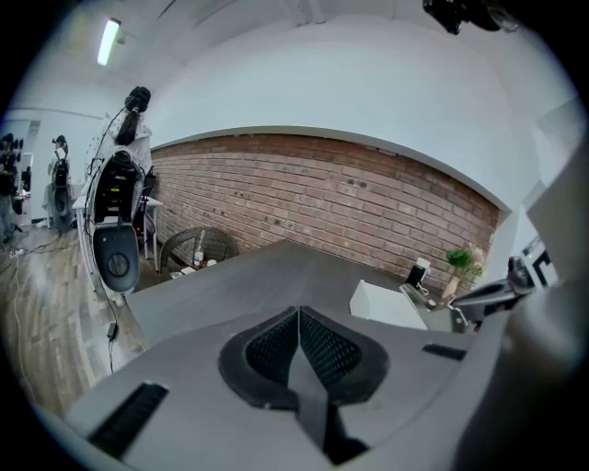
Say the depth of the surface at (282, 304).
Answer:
I'd say 12 inches.
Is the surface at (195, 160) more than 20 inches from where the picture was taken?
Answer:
Yes.
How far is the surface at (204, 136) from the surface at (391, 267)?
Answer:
70 inches
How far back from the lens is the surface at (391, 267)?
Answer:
Looks like 28 inches.
